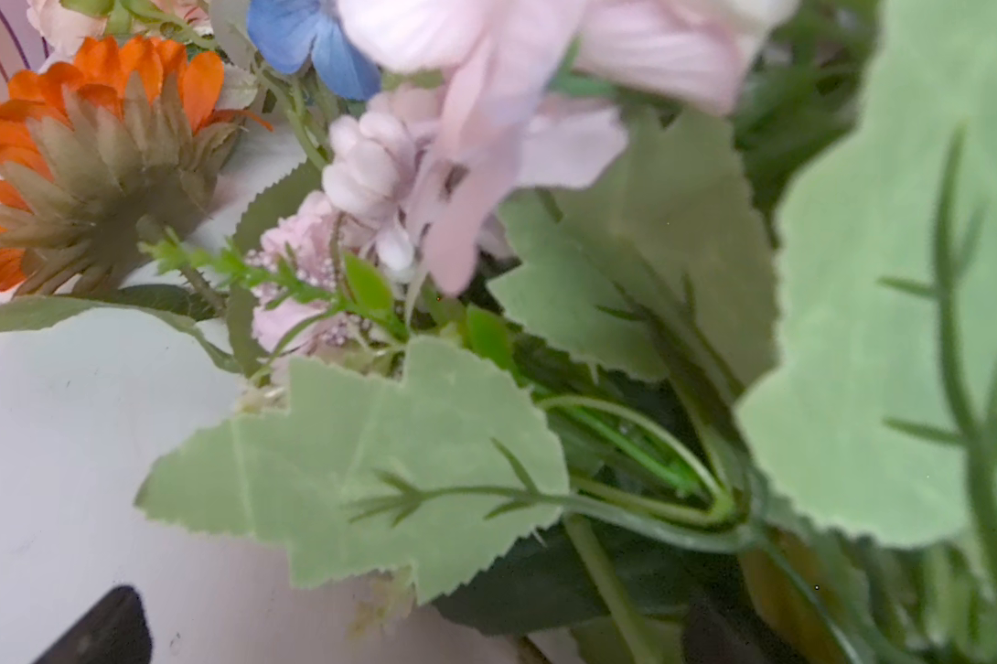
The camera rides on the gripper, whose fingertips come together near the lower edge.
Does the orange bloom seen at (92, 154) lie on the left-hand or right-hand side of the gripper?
For the orange bloom seen at (92, 154), it's left.
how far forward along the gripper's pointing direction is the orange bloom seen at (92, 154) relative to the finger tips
That'd be 11.9 cm.
